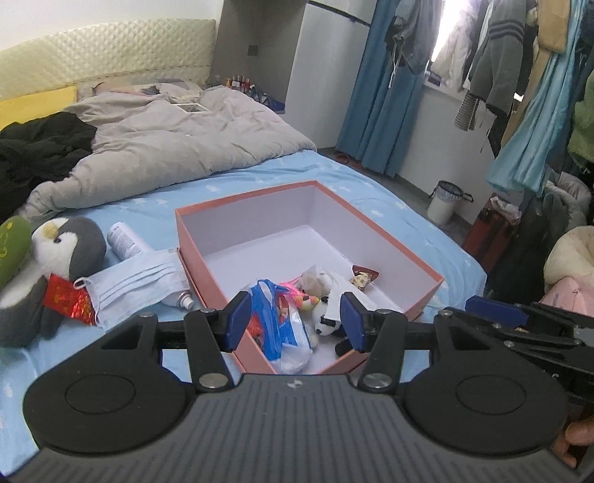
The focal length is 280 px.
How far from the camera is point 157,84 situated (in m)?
1.146

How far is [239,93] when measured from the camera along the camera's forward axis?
3.975ft

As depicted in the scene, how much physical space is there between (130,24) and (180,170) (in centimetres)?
142.4

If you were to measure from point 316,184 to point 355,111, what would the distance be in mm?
1986

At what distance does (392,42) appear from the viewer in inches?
55.86

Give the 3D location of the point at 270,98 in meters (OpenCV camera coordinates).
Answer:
(-0.196, -0.986, 1.874)

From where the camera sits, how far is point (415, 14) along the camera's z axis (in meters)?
0.925

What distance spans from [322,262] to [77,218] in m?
0.473

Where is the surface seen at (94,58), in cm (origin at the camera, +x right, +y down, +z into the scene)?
(-122.7, -105.5, 108.7)

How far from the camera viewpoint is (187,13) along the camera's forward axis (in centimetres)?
133.7

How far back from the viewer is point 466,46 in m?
0.998

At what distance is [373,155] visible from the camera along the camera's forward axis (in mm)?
2258

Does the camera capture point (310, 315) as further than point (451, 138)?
No

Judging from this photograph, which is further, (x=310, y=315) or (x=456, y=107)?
(x=456, y=107)

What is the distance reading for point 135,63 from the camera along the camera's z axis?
129.6 centimetres

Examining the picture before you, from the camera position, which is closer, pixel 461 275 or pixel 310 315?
pixel 310 315

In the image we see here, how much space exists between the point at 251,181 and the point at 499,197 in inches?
58.42

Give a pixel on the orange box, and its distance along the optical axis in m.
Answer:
(390, 240), 0.459 m
